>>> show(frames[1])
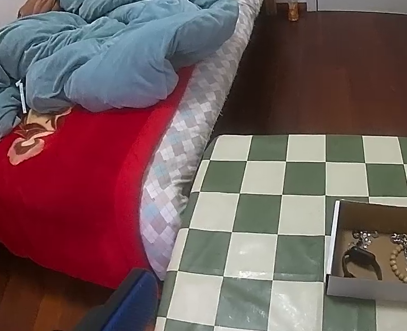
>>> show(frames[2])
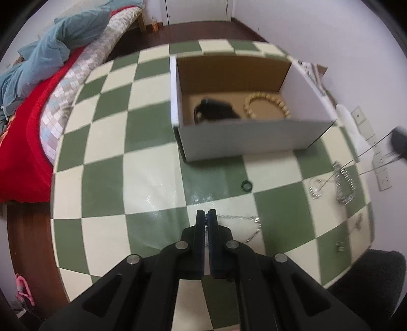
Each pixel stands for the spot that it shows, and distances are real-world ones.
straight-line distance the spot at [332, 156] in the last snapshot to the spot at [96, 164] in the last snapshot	37 centimeters.
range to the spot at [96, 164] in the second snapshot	19 centimeters.
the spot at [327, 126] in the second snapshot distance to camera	13 centimeters.
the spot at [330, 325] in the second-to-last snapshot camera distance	38 centimeters.
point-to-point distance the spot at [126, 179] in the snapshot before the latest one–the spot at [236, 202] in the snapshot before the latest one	21 centimeters.
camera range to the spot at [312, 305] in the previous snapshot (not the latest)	41 centimeters.
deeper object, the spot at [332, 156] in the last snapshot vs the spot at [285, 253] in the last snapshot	The spot at [332, 156] in the last snapshot.
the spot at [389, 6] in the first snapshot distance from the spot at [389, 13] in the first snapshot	7 centimeters.
